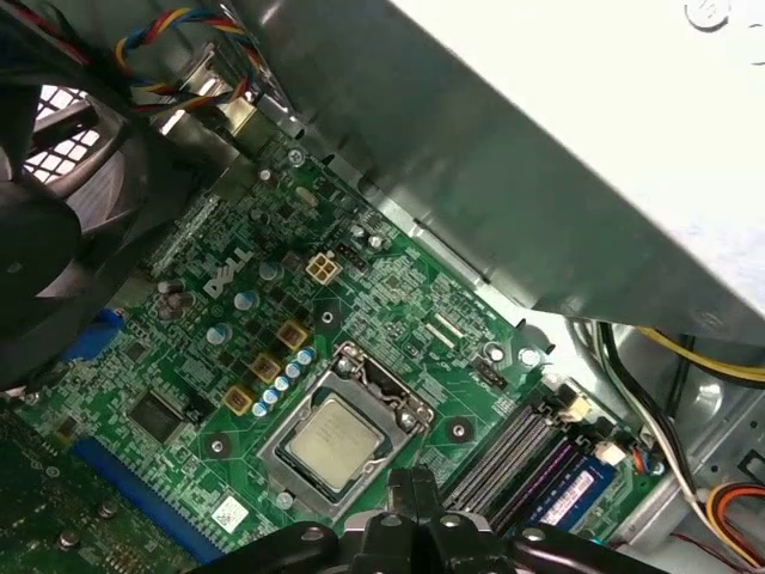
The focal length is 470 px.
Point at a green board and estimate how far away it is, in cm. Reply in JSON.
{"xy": [395, 301], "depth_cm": 20.8}
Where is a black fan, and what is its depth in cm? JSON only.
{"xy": [75, 230], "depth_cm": 12.1}
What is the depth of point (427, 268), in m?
0.208
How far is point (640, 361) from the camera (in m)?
0.215
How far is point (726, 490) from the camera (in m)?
0.180
